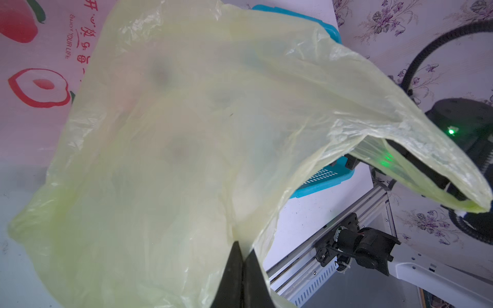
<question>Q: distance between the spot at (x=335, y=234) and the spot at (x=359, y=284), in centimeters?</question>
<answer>22.8</answer>
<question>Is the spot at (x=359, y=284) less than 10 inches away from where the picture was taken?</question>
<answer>no</answer>
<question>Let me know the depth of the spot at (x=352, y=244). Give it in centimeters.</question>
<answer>48.7</answer>
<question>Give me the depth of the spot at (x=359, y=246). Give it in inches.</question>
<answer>18.2</answer>
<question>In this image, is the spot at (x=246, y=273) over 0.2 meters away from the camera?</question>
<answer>no</answer>
